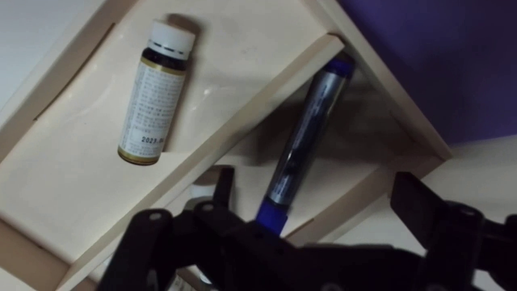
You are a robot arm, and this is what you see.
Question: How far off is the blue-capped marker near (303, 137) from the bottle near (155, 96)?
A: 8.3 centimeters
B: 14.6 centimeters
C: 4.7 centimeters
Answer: A: 8.3 centimeters

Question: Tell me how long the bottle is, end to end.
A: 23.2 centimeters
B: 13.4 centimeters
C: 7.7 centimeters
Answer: C: 7.7 centimeters

